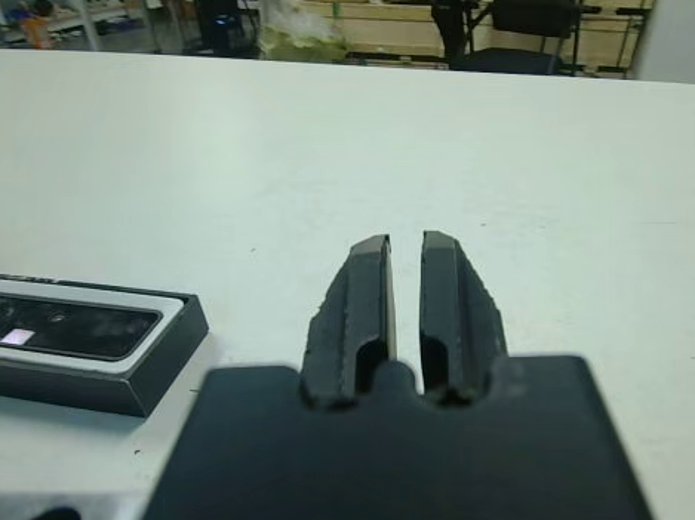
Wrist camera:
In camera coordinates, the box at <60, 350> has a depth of 18.3 cm.
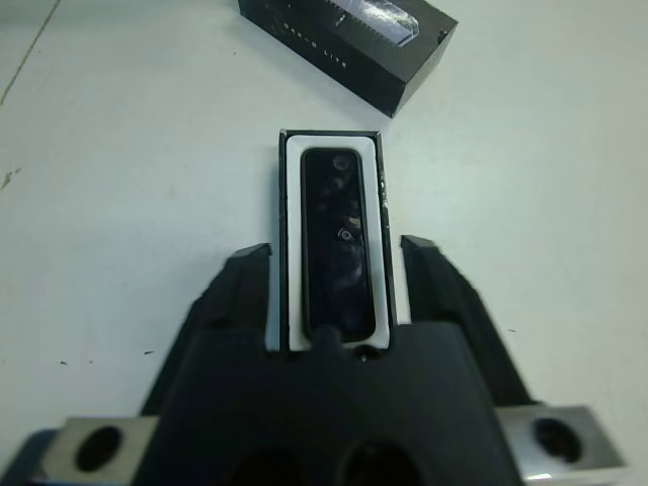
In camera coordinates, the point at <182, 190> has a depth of 15.3 cm.
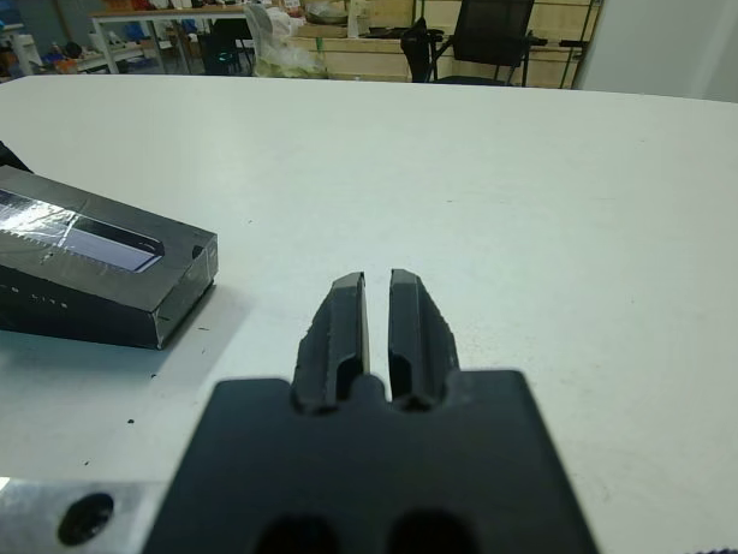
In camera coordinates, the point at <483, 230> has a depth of 23.5 cm.
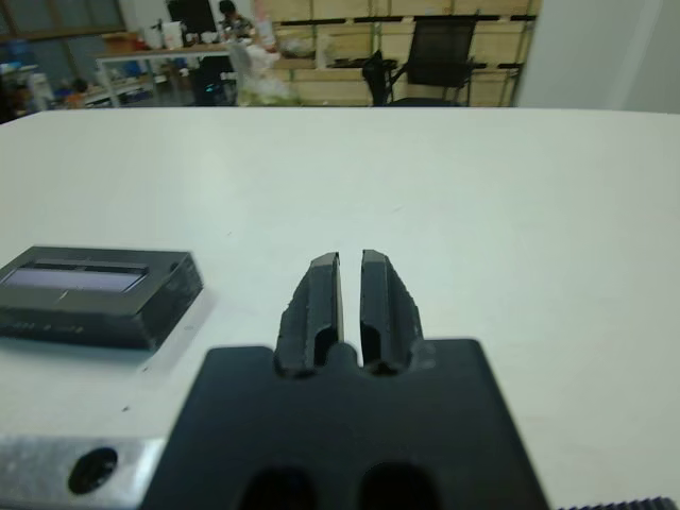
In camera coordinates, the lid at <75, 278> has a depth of 17.6 cm.
